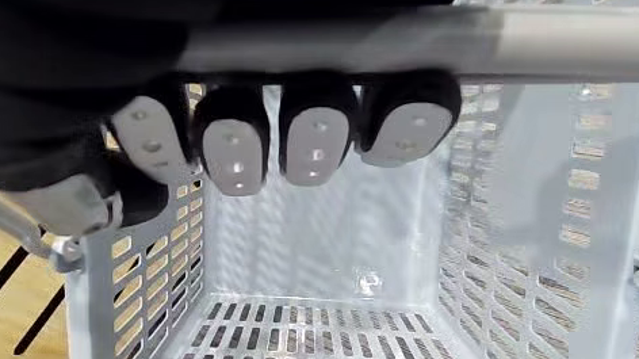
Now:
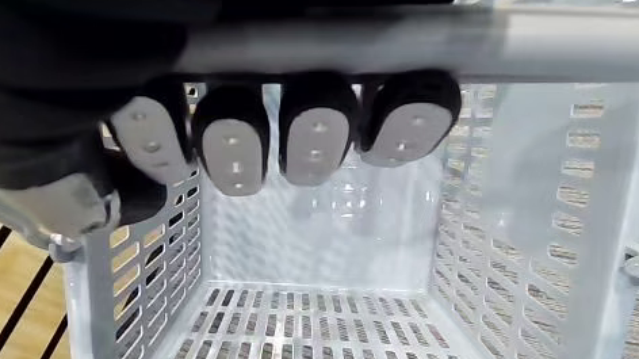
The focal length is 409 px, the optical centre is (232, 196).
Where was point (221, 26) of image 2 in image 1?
on the gripper
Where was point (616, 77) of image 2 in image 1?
on the gripper
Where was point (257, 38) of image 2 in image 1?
moved
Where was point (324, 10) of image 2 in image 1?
on the gripper
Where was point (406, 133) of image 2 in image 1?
on the gripper
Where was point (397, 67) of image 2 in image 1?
on the gripper
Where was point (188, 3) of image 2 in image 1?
on the gripper
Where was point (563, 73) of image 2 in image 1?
on the gripper
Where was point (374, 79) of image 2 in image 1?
on the gripper
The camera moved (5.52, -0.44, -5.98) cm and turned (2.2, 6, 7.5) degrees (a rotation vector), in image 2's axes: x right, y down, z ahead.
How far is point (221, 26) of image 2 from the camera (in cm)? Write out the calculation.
Match in image 1: it moves with the camera, so can't triangulate
Depth by eye ~ 7.8 cm
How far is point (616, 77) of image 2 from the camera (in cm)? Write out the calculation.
Match in image 1: it moves with the camera, so can't triangulate
Depth by eye ~ 7.6 cm
